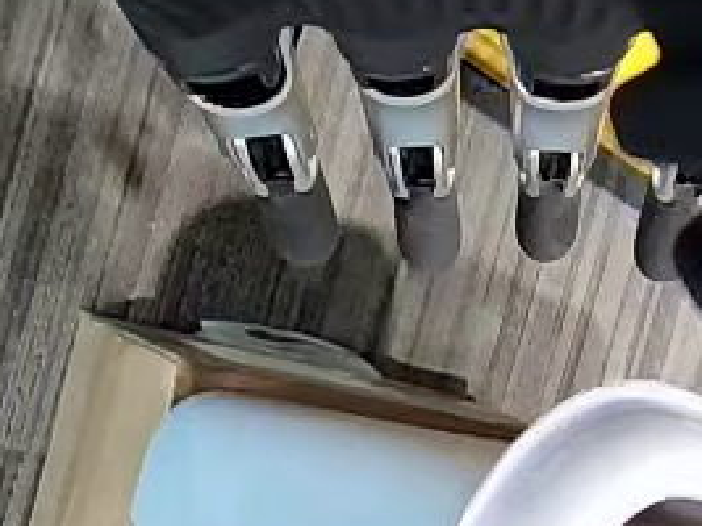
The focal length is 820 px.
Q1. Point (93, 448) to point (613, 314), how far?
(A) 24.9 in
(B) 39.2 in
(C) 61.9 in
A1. A

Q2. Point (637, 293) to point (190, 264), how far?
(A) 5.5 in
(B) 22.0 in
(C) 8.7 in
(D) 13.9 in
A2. B

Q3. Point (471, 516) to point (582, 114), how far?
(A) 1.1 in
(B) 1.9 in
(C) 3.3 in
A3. C

